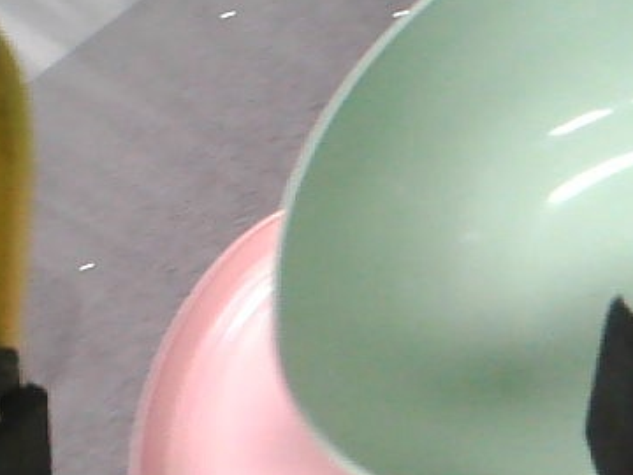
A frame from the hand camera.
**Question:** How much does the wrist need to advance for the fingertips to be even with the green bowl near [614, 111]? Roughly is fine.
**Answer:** Approx. 22 cm.

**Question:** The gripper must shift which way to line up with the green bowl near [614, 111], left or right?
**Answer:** Right.

